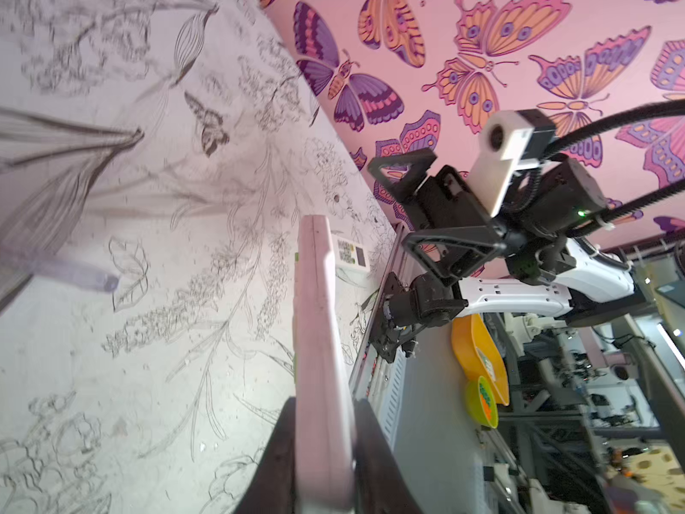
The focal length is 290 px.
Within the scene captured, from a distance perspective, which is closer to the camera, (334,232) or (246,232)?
(246,232)

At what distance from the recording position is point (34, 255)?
0.710 ft

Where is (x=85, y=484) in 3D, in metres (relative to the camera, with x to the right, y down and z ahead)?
(-0.189, 0.156, 0.204)

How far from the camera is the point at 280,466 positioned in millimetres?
66

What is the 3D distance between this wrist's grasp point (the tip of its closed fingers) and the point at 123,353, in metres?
0.24

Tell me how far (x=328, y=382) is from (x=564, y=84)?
75.3 cm

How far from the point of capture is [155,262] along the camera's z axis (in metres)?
0.29

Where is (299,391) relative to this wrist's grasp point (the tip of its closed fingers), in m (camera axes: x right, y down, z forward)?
(-0.006, -0.014, -0.014)

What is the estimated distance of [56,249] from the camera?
0.23m

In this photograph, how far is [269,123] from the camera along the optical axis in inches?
20.03

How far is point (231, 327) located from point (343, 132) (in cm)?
59.6

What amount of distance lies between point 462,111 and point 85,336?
74.4cm

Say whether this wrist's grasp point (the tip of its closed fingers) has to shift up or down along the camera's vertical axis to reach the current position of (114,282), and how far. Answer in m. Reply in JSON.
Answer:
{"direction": "up", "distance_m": 0.027}

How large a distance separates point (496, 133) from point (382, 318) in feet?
1.29

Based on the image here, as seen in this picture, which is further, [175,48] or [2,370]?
[175,48]

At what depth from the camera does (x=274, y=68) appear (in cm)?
57.7

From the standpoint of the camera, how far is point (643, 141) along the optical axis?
59.8 cm

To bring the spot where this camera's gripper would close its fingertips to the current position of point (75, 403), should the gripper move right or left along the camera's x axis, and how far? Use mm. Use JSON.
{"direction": "left", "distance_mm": 198}

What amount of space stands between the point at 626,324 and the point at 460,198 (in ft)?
2.50

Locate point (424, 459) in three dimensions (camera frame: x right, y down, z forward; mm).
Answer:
(153, 355, 559)

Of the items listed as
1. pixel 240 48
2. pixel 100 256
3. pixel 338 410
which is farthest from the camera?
pixel 240 48

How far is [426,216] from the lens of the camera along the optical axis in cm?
33.5

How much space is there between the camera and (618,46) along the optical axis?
0.54 m

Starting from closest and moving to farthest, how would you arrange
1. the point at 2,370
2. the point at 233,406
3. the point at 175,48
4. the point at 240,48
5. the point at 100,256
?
1. the point at 2,370
2. the point at 100,256
3. the point at 233,406
4. the point at 175,48
5. the point at 240,48

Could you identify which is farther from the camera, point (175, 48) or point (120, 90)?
point (175, 48)

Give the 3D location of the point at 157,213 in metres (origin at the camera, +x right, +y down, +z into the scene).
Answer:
(-0.202, -0.045, 0.304)

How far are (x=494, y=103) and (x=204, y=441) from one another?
753 mm
